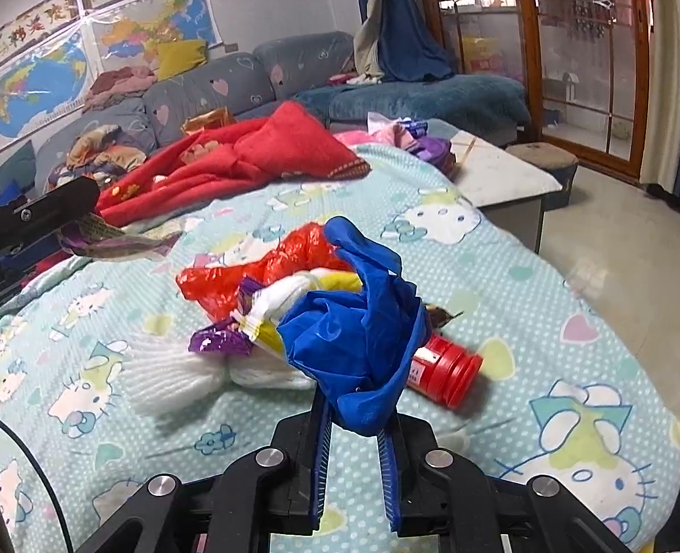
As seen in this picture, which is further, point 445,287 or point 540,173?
point 540,173

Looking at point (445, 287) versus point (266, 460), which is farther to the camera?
point (445, 287)

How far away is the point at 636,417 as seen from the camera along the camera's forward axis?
0.451 ft

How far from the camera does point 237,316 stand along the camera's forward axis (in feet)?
0.776

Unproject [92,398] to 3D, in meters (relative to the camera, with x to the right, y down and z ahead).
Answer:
(-0.220, 0.102, 0.239)

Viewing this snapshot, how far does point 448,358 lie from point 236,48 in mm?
3165

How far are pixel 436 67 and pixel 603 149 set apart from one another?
1211 mm

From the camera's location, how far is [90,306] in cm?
37.1

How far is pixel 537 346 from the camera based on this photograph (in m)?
0.199

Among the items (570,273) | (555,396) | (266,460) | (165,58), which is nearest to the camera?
(266,460)

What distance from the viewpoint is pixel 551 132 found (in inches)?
76.72

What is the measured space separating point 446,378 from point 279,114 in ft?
1.637

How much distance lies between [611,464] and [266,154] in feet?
1.776

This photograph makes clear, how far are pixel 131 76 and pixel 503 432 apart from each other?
293.7 cm

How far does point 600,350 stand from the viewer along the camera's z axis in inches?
7.12

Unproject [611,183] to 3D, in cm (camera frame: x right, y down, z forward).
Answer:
(150.1, -55.6, 147.6)

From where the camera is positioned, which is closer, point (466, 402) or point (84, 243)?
point (84, 243)

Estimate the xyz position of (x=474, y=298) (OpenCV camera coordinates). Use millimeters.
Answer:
(97, 15, 241)

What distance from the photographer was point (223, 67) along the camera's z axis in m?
2.240

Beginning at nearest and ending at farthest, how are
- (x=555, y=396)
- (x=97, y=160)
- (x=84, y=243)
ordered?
(x=84, y=243) < (x=555, y=396) < (x=97, y=160)

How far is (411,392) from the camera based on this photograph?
0.644 feet

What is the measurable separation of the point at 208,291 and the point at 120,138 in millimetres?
2232

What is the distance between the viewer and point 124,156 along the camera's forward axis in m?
1.722
